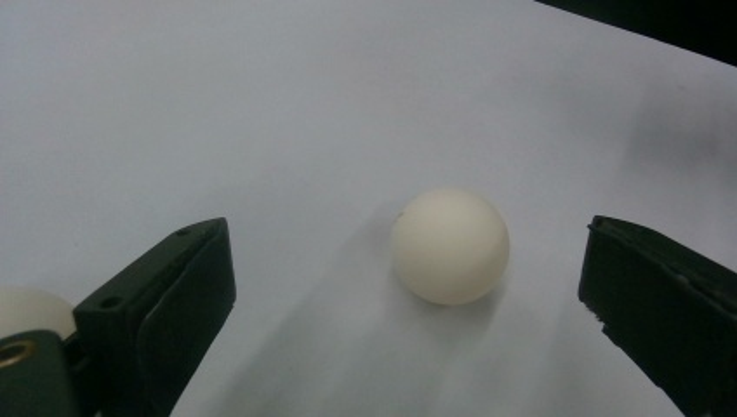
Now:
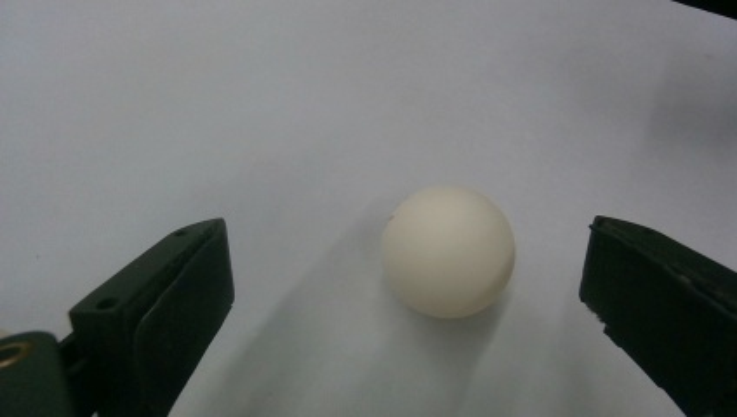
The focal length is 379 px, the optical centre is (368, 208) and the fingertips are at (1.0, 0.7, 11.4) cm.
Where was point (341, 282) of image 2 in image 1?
[352, 278]
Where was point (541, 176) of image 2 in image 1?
[534, 186]
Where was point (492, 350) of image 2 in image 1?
[492, 342]
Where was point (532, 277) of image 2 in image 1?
[528, 278]
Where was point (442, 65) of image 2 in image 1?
[442, 87]
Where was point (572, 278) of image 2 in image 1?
[568, 279]
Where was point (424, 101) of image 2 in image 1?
[426, 118]
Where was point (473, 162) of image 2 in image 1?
[472, 173]
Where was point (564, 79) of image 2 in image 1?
[552, 102]
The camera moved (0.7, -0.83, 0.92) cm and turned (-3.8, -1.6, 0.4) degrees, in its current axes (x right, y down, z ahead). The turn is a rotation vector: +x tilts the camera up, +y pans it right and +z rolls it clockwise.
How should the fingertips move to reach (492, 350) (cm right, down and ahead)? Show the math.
In image 1: (492, 342)
Lens distortion: small
Corrected for the turn = (492, 342) rotated by (3.8, 1.6, -0.4) degrees = (502, 315)
Shift in y = 315 − 350 = -35 px
Pixels from centre = 315 − 208 = 107 px
Depth = (focal length × move down − pixels from centre × move ahead) ÷ shift = (379 × (-0.83) − 107 × 0.92) ÷ (-35) = (-314.57 − 98.44) ÷ (-35) = -413.01 ÷ (-35) = 11.8 cm
Right of the camera = (x − centre x) × depth ÷ focal length = (492 − 368) × 11.8 ÷ 379 = 3.9 cm
Down from the camera = (y − centre y) × depth ÷ focal length = (350 − 208) × 11.8 ÷ 379 = 4.4 cm
Offset = (right, down, depth) − fingertips = (3.9, 4.4, 11.8) − (1.0, 0.7, 11.4) = (2.9, 3.7, 0.4) cm
Between the fingers? no
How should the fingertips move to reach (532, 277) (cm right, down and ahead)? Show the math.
In image 1: (528, 278)
Lens distortion: small
Corrected for the turn = (528, 278) rotated by (3.8, 1.6, -0.4) degrees = (539, 252)
Shift in y = 252 − 277 = -25 px
Pixels from centre = 252 − 208 = 44 px
Depth = (focal length × move down − pixels from centre × move ahead) ÷ shift = (379 × (-0.83) − 44 × 0.92) ÷ (-25) = (-314.57 − 40.48) ÷ (-25) = -355.05 ÷ (-25) = 14.2 cm
Right of the camera = (x − centre x) × depth ÷ focal length = (532 − 368) × 14.2 ÷ 379 = 6.1 cm
Down from the camera = (y − centre y) × depth ÷ focal length = (277 − 208) × 14.2 ÷ 379 = 2.6 cm
Offset = (right, down, depth) − fingertips = (6.1, 2.6, 14.2) − (1.0, 0.7, 11.4) = (5.1, 1.9, 2.8) cm
Between the fingers? no
